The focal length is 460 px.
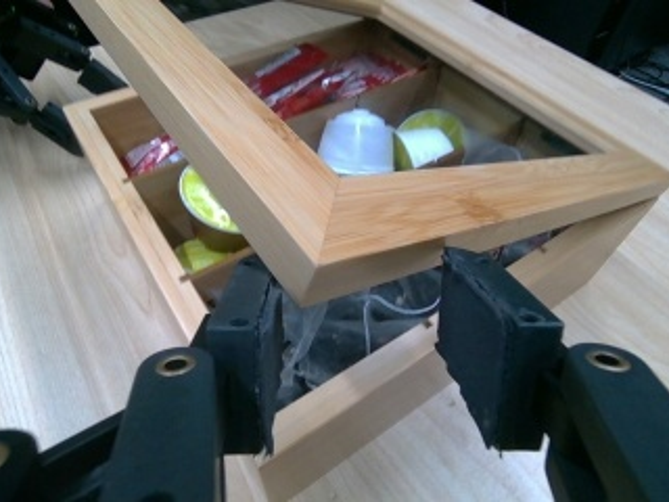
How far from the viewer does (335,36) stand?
1.049 ft

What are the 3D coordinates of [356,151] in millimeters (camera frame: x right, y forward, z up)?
(12, 247, 54)

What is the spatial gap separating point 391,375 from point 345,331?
0.037 metres

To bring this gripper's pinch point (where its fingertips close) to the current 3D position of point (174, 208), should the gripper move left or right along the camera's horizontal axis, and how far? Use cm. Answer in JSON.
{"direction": "left", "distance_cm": 9.1}

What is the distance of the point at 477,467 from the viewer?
214 millimetres

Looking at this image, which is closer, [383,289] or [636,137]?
[383,289]

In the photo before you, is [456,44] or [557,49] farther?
[557,49]

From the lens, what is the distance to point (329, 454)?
0.610 feet

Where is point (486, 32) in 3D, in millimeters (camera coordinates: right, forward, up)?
(164, 493, 236)

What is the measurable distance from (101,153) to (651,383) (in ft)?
0.787

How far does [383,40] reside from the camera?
331 mm

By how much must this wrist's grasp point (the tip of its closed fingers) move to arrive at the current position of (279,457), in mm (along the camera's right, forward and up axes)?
(-24, 35, -61)

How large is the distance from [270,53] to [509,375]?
0.278 m

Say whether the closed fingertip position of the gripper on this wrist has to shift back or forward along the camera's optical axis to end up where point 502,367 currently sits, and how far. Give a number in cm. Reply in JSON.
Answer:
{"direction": "back", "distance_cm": 3.9}

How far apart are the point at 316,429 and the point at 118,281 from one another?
174 mm

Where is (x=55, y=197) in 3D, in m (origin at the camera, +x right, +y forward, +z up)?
(-0.192, 0.306, 0.037)

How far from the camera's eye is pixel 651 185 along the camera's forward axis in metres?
0.212

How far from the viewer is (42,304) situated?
0.835ft

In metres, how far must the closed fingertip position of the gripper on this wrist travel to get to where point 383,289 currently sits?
0.094

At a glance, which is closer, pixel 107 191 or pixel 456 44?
pixel 107 191

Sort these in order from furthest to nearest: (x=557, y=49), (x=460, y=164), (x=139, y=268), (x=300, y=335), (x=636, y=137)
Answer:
(x=557, y=49) → (x=636, y=137) → (x=139, y=268) → (x=460, y=164) → (x=300, y=335)

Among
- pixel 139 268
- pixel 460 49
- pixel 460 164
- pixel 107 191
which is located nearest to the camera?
pixel 107 191

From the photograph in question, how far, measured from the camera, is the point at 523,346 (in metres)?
0.072

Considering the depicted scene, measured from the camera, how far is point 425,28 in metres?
0.314

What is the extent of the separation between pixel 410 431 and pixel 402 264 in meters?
0.136

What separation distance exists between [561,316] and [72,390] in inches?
10.70

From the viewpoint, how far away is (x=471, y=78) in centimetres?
28.3
